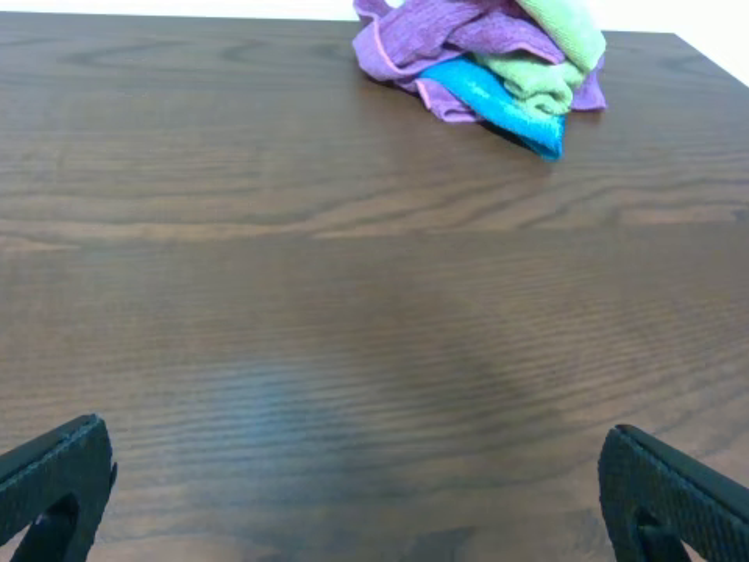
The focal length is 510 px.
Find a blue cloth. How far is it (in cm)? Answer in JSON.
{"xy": [461, 75], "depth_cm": 42.1}
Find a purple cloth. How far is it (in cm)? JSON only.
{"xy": [420, 33], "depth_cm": 41.8}
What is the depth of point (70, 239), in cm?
30.3
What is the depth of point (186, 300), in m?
0.281
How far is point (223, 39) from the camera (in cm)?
50.1
